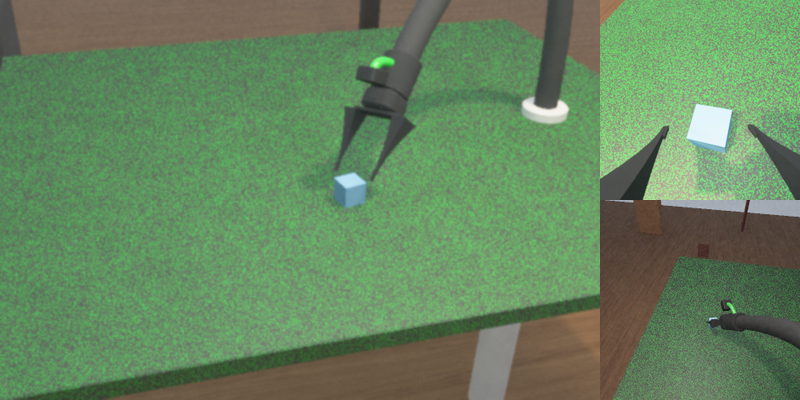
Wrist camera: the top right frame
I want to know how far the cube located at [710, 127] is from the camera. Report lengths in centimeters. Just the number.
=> 15
